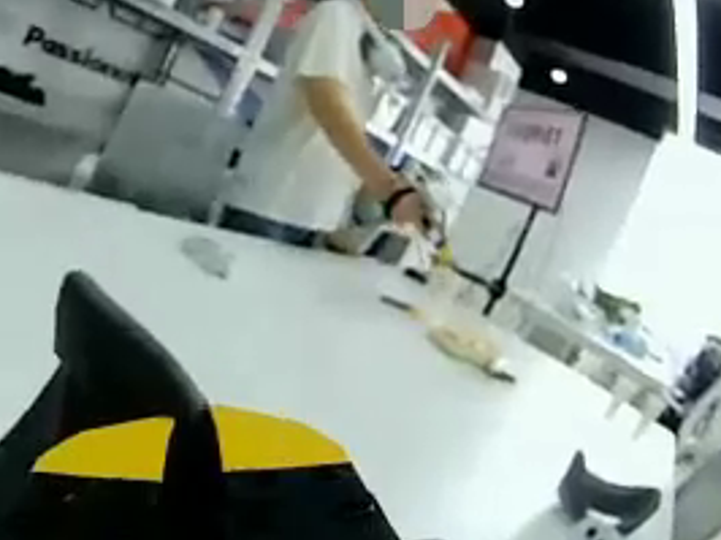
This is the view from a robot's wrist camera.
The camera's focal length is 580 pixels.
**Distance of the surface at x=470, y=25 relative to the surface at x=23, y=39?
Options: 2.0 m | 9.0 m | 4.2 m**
4.2 m

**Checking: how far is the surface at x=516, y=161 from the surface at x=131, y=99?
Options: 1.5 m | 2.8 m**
1.5 m

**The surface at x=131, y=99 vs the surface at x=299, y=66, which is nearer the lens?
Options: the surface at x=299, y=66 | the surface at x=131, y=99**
the surface at x=299, y=66

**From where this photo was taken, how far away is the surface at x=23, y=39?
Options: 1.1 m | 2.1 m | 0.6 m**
2.1 m

